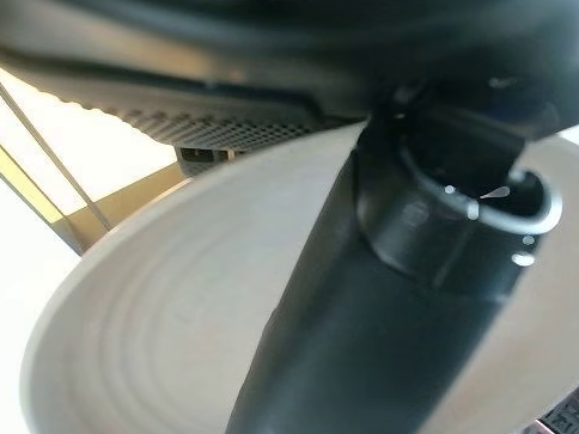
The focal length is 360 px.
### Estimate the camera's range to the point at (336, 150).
Maybe 0.069 metres.

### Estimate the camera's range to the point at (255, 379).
Maybe 0.073 metres.

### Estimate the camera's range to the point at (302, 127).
Maybe 0.066 metres.

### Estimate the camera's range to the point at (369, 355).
Maybe 0.061 metres.

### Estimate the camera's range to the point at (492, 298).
Maybe 0.058 metres.

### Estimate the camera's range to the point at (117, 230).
Maybe 0.075 metres.

